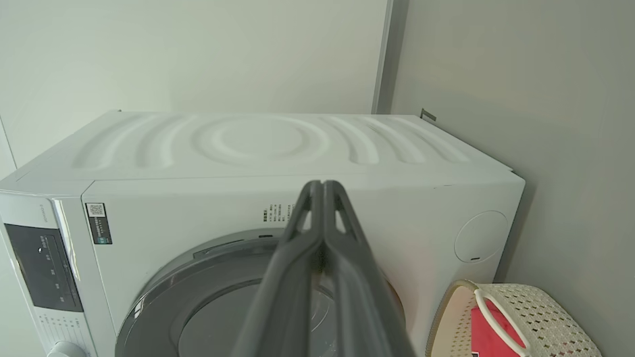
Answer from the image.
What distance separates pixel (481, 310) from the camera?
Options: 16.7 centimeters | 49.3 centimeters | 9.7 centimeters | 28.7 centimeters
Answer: 49.3 centimeters
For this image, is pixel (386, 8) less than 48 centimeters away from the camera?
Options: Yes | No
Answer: No
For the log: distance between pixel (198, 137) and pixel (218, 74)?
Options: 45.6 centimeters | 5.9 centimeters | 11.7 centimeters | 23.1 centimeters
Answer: 45.6 centimeters
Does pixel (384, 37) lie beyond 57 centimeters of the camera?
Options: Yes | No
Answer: Yes
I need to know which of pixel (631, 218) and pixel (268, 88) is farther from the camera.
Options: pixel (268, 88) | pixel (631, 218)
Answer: pixel (268, 88)
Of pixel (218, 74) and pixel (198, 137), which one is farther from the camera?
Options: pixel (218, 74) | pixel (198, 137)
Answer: pixel (218, 74)
